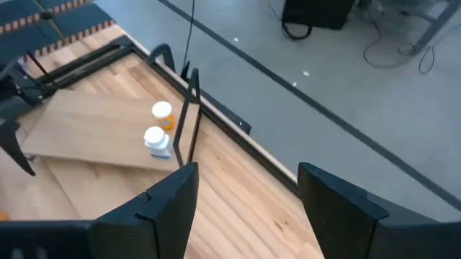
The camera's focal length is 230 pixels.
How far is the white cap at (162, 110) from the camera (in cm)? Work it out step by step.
Physical size ~ 4.5 cm
Endpoints: (152, 110), (171, 110)
Apparent size = 171 - 152 = 19 px
Distance from the camera = focal length * physical size / apparent size = 230 * 4.5 / 19 = 54.5 cm
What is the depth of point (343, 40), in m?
2.247
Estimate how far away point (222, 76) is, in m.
1.947
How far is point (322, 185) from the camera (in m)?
0.084
